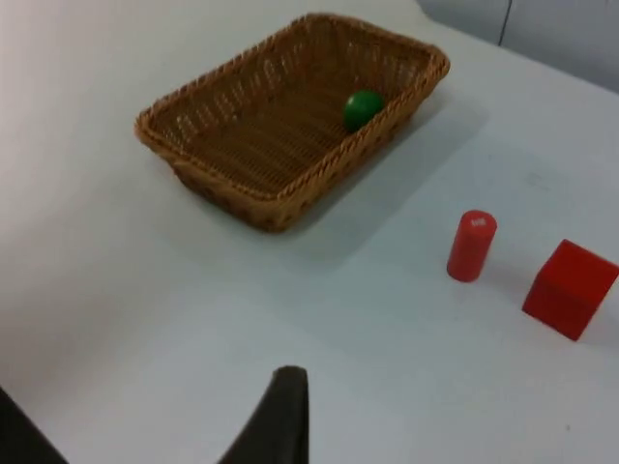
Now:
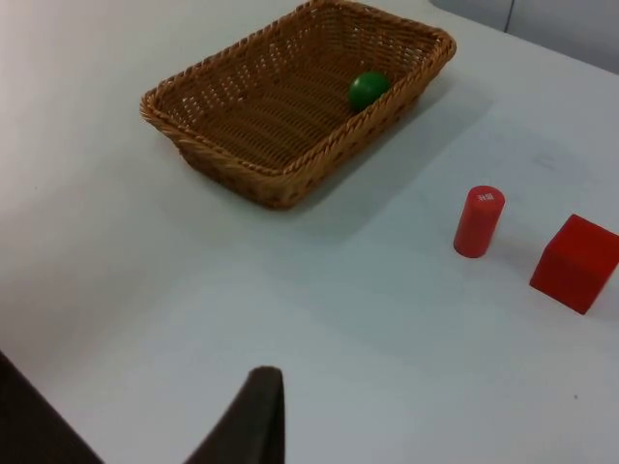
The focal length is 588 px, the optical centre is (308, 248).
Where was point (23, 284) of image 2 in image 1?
[18, 309]
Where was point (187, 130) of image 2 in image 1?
[181, 152]
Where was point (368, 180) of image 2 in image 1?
[362, 200]
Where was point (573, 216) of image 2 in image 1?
[564, 241]
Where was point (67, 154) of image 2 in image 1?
[61, 173]
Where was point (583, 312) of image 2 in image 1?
[575, 339]
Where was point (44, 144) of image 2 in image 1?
[38, 163]
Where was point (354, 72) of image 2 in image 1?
[349, 90]
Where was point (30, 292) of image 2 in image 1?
[24, 317]
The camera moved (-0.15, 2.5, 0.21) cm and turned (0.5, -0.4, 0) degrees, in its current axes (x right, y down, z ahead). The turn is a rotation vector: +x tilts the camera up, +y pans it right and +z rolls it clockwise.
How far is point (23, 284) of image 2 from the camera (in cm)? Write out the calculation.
Same point in image 1: (18, 309)
Lens distortion: small
Without the rotation = (18, 309) rotated by (-0.5, 0.4, 0) degrees = (23, 314)
Parallax in y = 314 - 284 = 30 px
Pixels from centre = 314 - 248 = 66 px
Depth = (focal length · move down - pixels from centre · move ahead) / parallax = (588 · 2.5 - 66 · 0.21) / 30 = (1470 - 13.86) / 30 = 1456.14 / 30 = 48.5 cm
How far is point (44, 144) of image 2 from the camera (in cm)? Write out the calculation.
Same point in image 1: (38, 163)
Lens distortion: small
Without the rotation = (38, 163) rotated by (-0.5, 0.4, 0) degrees = (43, 168)
Parallax in y = 168 - 144 = 24 px
Pixels from centre = 168 - 248 = -80 px
Depth = (focal length · move down - pixels from centre · move ahead) / parallax = (588 · 2.5 - (-80) · 0.21) / 24 = (1470 - (-16.8)) / 24 = 1486.8 / 24 = 61.9 cm
